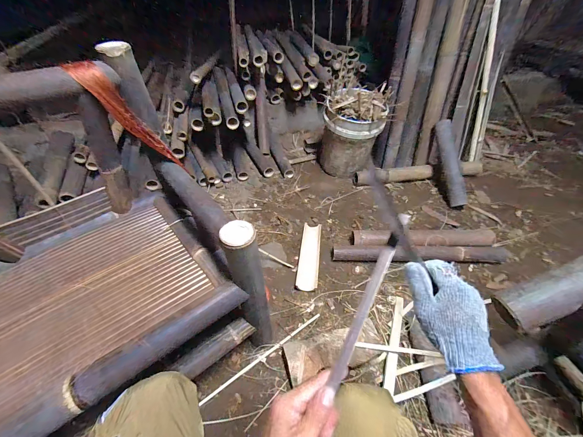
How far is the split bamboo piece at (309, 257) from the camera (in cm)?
107.9
